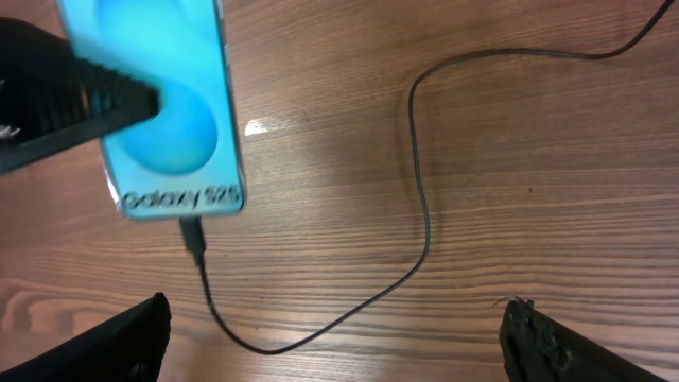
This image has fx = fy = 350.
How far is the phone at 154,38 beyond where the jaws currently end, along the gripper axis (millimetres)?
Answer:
104 mm.
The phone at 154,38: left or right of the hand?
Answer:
Left.
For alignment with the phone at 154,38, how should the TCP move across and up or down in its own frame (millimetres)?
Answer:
86 mm left, 69 mm up.
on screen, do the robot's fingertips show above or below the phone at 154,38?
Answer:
Below.
